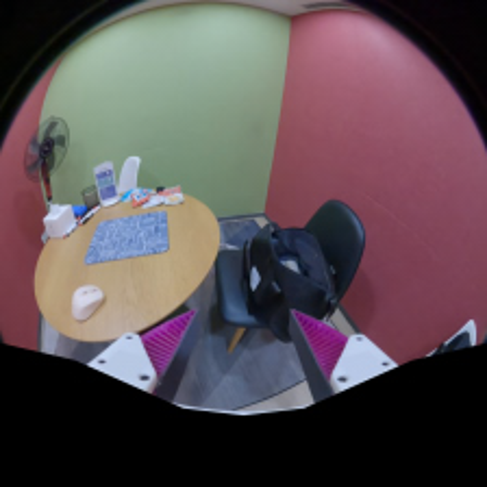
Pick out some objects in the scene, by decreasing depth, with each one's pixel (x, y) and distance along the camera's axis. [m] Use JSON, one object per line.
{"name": "white chair", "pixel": [127, 181], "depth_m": 1.093}
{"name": "snack packet", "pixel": [175, 194], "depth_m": 0.813}
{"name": "snack packet", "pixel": [153, 201], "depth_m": 0.758}
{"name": "snack packet", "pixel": [138, 196], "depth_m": 0.738}
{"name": "black chair", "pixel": [340, 233], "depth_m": 0.730}
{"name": "dark cup", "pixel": [90, 196], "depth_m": 0.643}
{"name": "blue patterned placemat", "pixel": [140, 235], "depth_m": 0.566}
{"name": "black backpack", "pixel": [283, 268], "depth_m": 0.519}

